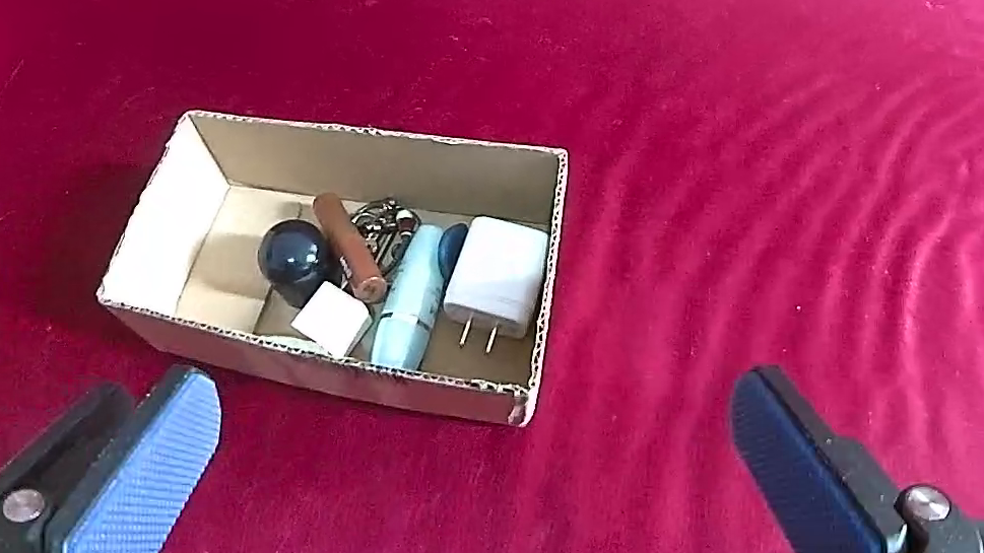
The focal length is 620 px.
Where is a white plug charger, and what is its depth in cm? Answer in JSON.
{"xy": [499, 272], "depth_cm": 29.8}
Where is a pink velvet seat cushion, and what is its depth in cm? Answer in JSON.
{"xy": [865, 166], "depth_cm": 34.6}
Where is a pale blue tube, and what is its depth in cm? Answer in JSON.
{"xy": [414, 299], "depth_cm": 29.9}
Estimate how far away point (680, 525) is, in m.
0.253
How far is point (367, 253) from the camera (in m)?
0.309
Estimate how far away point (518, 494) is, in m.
0.268
